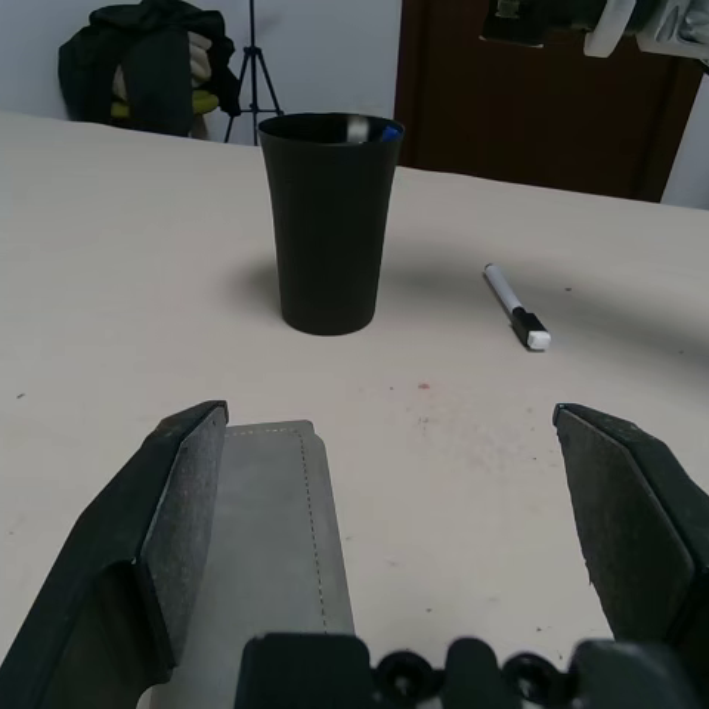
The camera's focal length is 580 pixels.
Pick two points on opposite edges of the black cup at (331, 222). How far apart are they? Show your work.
Actual span ≈ 13.3 cm
Endpoints: (331, 114), (331, 334)
Span in the image = 334 - 114 = 220 px
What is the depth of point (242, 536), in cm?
19.3
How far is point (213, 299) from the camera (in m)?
0.390
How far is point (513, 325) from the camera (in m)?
0.362
